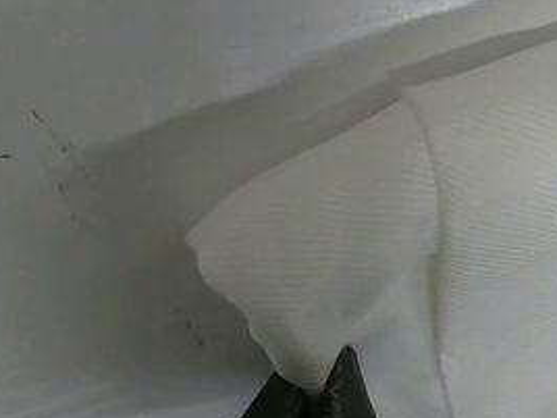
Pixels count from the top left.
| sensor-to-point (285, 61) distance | 0.119 m |
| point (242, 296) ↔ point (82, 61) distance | 0.042 m |
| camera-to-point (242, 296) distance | 0.127 m |
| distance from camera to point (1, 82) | 0.109 m |
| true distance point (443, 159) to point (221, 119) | 0.033 m |
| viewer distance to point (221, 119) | 0.120 m |
